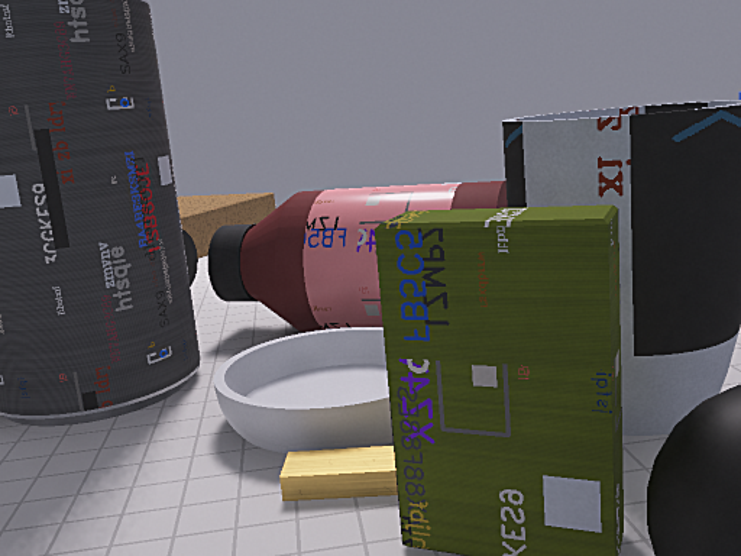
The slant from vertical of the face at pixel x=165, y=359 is 0°.
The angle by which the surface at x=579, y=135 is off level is 90°.
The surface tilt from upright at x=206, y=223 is 0°.
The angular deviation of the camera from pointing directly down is 77°.
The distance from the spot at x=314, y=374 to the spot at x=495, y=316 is 117 mm.
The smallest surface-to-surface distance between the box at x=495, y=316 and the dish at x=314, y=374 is 28 mm.
